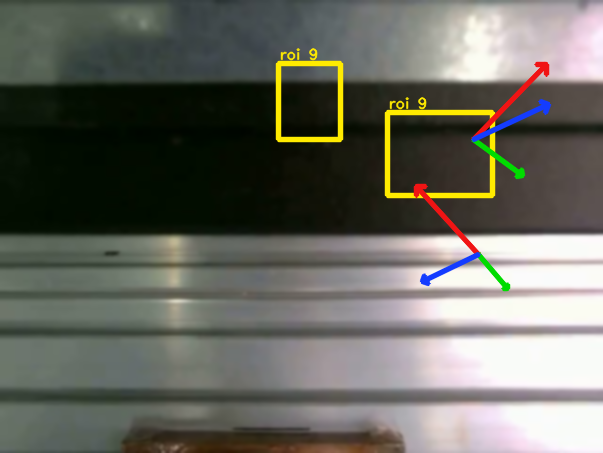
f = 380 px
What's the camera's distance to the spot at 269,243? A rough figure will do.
0.21 m.
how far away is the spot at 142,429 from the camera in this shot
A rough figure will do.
0.21 m.
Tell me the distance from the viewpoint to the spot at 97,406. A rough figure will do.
0.21 m.
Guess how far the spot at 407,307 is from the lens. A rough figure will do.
0.21 m.
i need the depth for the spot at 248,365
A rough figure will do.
0.21 m.
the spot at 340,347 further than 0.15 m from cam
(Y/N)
Y.
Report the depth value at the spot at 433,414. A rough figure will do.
0.21 m.
